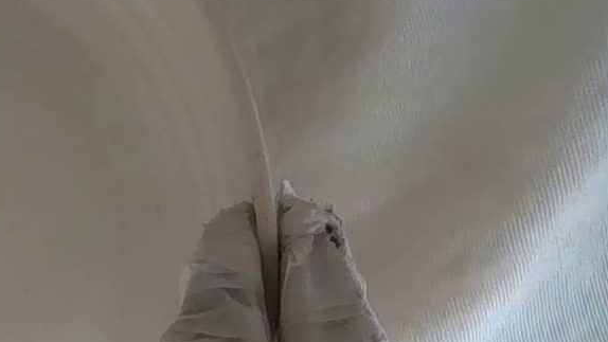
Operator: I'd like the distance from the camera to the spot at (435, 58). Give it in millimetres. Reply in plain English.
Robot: The distance between the lens and the spot at (435, 58) is 156 millimetres.
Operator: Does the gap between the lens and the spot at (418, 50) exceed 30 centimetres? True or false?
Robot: false
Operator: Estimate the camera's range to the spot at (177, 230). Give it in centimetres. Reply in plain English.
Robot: The spot at (177, 230) sits 15.8 centimetres from the camera.
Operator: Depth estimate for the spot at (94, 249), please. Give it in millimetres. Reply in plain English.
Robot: Along the camera's viewing axis, the spot at (94, 249) is 167 millimetres out.
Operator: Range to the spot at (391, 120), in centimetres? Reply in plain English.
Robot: The spot at (391, 120) has a depth from the camera of 16.0 centimetres.
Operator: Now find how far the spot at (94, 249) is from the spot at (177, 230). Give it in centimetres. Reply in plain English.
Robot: The Euclidean distance from the spot at (177, 230) to the spot at (94, 249) measures 2.5 centimetres.
